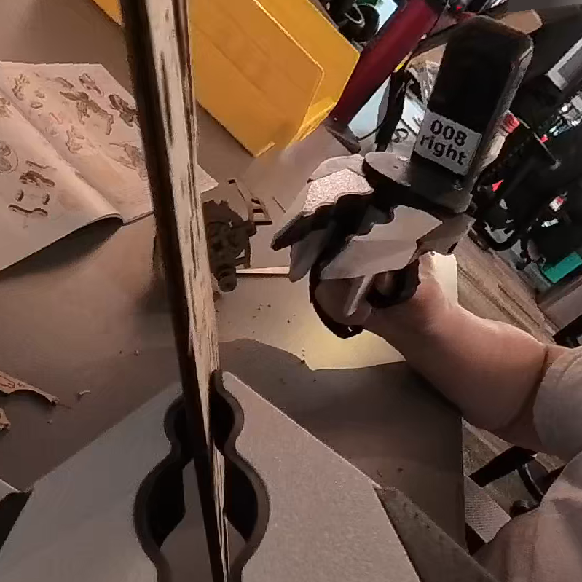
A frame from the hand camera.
- From this vantage point, how far off is the yellow bin near (x=231, y=22)?
- 23.7 inches
- Checking: how far is the small wooden assembly near (x=231, y=226) from my camera right now?
- 15.9 inches
- The thin laser-cut wooden parts sheet near (x=155, y=37) — depth?
- 2.7 inches
- Give me the range from the camera to the spot at pixel (x=563, y=430).
- 20.6 inches
- Depth to the spot at pixel (x=522, y=537), please.
- 17.5 inches
- The spot at pixel (x=573, y=388) is how far from the camera?
- 20.7 inches
- Is the spot at pixel (x=542, y=417) at less than 38 inches from the camera? True or false?
- true
